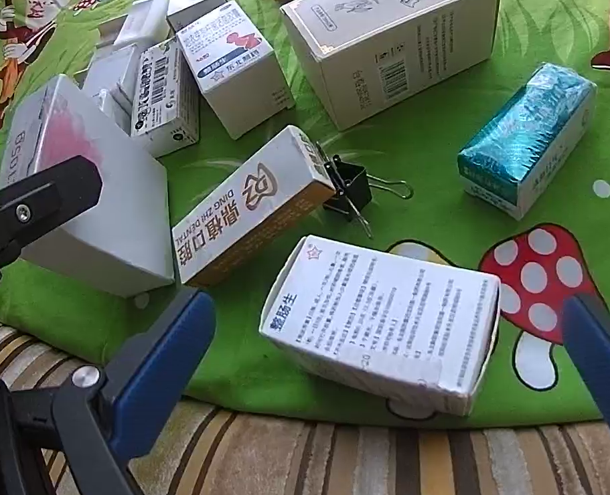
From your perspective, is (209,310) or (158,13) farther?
(158,13)

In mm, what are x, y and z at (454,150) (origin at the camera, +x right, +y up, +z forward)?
(69, 44, 178)

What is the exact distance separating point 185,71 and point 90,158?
9.7 cm

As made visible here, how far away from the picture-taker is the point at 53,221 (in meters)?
0.117

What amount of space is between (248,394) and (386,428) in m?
0.056

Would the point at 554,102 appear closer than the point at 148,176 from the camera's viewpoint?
Yes

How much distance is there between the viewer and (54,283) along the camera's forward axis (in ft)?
0.713

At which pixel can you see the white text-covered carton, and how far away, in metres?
(388, 330), 0.117 metres

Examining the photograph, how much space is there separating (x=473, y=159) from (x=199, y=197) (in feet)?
0.446

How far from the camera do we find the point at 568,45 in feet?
0.587

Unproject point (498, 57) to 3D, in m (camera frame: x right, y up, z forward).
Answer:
(0.104, 0.103, 0.190)

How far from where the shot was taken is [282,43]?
0.235 meters

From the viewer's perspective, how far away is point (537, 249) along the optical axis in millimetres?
152

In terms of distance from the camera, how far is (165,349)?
0.301 ft

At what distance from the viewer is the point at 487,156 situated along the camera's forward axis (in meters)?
0.146

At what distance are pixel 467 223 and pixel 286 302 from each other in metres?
0.086

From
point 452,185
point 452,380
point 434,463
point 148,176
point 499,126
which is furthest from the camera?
point 148,176

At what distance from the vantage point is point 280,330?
12.7cm
